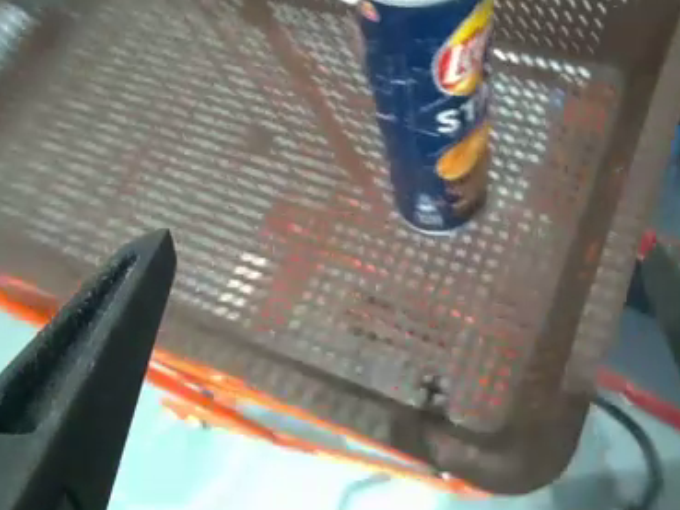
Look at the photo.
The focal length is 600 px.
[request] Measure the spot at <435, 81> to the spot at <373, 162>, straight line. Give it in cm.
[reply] 15cm
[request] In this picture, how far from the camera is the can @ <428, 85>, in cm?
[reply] 30cm
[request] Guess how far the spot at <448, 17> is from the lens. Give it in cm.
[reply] 26cm
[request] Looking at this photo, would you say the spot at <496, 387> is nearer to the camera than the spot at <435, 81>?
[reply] no
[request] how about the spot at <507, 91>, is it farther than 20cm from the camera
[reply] yes
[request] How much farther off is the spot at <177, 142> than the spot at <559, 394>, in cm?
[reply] 19cm
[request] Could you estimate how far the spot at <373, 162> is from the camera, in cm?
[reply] 45cm
